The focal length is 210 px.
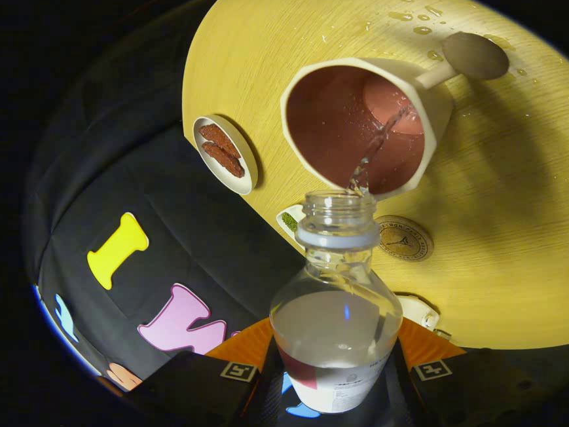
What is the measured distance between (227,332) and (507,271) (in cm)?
69.3

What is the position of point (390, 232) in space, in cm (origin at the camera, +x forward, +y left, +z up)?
(26.4, -14.3, -2.9)

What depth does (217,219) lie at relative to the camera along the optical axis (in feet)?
2.19

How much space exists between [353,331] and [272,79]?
28.4cm

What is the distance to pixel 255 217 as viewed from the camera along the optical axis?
0.69 metres

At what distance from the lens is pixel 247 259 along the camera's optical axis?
0.64 meters

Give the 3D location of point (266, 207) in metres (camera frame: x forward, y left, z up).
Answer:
(0.516, 0.045, 0.017)

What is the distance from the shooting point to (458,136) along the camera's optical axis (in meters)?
0.12

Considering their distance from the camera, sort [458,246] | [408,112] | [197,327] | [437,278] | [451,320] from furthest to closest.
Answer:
1. [197,327]
2. [451,320]
3. [437,278]
4. [458,246]
5. [408,112]

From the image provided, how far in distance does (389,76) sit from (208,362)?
0.519ft

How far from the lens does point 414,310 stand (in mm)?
293

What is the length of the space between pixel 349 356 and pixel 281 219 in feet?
1.35

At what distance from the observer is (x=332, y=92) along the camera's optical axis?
0.386ft

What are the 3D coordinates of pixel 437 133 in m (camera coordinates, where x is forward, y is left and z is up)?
(0.070, -0.063, 0.042)

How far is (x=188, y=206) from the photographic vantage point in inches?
26.25

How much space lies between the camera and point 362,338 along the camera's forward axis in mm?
68

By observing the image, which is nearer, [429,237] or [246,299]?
[429,237]

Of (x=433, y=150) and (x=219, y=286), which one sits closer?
(x=433, y=150)

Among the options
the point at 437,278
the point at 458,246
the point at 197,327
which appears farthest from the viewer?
the point at 197,327

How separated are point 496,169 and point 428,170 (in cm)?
6.9

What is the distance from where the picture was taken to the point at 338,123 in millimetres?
137

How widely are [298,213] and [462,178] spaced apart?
29.2 centimetres

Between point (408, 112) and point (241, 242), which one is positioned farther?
point (241, 242)
